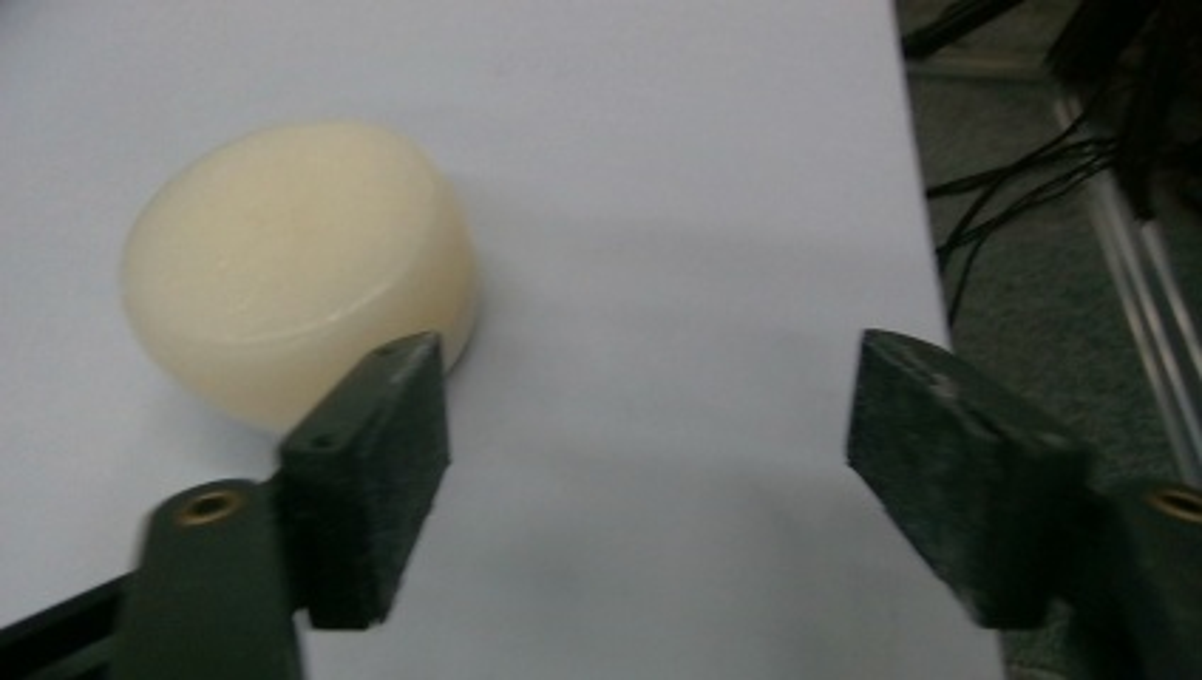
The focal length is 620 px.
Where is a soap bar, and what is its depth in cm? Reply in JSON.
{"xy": [299, 262], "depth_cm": 11.0}
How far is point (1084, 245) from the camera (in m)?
0.861
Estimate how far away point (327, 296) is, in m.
0.107
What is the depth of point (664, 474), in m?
0.121
